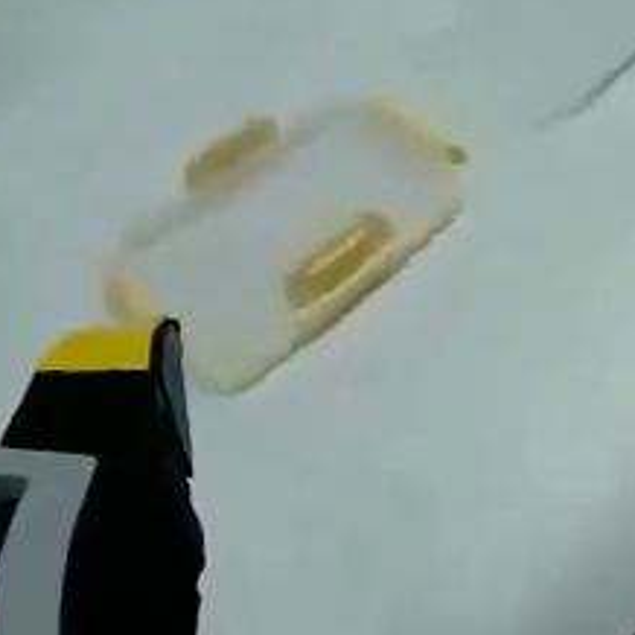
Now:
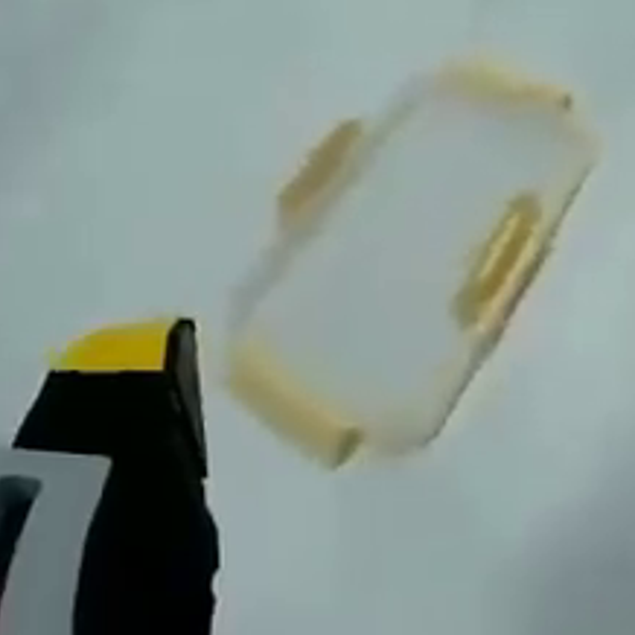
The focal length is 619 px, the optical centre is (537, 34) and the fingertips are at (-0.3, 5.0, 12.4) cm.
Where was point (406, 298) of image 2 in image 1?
[255, 270]
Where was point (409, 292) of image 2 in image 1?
[267, 270]
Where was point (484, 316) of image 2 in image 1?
[313, 304]
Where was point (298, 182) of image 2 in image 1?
[208, 155]
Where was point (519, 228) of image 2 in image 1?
[366, 240]
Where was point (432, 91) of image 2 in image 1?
[352, 118]
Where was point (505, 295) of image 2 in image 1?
[340, 294]
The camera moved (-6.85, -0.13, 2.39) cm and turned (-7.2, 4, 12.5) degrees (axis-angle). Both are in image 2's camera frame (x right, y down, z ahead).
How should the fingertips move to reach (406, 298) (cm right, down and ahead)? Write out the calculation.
Match in image 1: (255, 270)
Lens distortion: too large to triangulate
Depth ~ 24.0 cm
Right of the camera ~ -5.5 cm
Down from the camera ~ 11.1 cm
Offset = (right, down, depth) - fingertips = (-5.5, 11.1, 24.0) - (-0.3, 5.0, 12.4) = (-5.2, 6.1, 11.6) cm
Is that point where the fingertips would close? no
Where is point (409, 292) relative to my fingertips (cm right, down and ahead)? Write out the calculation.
Match in image 1: (267, 270)
Lens distortion: too large to triangulate
Depth ~ 24.2 cm
Right of the camera ~ -5.4 cm
Down from the camera ~ 10.9 cm
Offset = (right, down, depth) - fingertips = (-5.4, 10.9, 24.2) - (-0.3, 5.0, 12.4) = (-5.1, 5.9, 11.8) cm
Is that point where the fingertips would close? no
